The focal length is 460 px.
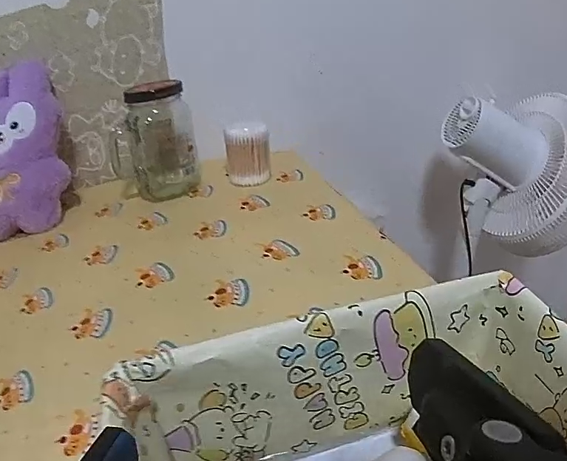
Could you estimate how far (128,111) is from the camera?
510mm

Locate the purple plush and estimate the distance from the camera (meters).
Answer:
(15, 154), 0.474 meters

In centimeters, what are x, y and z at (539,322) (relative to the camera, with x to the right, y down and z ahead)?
(11.7, 3.8, 18.2)

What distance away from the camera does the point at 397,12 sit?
0.663 meters

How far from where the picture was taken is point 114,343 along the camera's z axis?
32.2cm

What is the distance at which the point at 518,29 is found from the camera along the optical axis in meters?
0.737

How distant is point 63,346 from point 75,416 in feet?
0.255

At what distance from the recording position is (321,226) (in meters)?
0.465

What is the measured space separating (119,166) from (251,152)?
0.210 meters

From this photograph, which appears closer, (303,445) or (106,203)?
(303,445)

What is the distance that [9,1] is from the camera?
47.2 centimetres

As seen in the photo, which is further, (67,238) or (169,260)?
(67,238)

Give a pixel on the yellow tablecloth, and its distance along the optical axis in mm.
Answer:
[185, 265], 414 mm

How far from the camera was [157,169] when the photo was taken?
53.1 centimetres

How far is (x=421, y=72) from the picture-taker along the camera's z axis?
0.724 m

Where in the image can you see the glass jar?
(160, 139)

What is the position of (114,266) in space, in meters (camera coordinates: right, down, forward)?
(-0.165, 0.031, 0.422)

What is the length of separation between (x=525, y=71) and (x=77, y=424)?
927mm

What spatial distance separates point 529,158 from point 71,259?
2.097 ft
